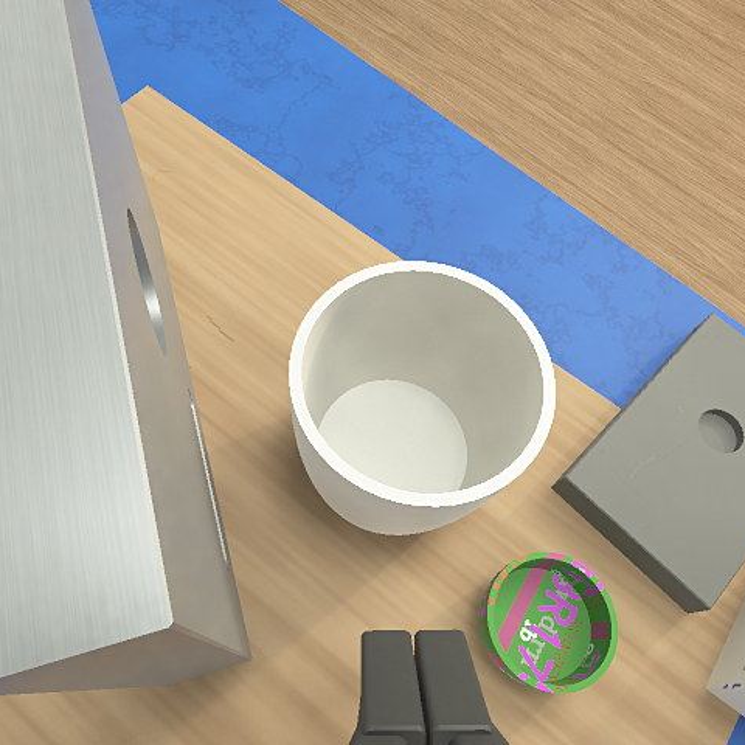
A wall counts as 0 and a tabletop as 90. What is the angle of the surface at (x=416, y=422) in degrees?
90°
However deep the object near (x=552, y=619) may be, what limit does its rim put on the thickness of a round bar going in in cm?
3.6 cm
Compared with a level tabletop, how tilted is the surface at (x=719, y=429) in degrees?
1°
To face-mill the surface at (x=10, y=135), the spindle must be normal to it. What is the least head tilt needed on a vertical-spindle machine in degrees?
0°
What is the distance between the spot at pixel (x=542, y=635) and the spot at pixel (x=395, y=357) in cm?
10.1 cm
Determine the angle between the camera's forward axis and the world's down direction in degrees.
26°
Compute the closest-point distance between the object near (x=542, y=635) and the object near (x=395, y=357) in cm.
2.1 cm
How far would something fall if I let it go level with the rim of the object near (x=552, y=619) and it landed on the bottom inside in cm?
1.3 cm
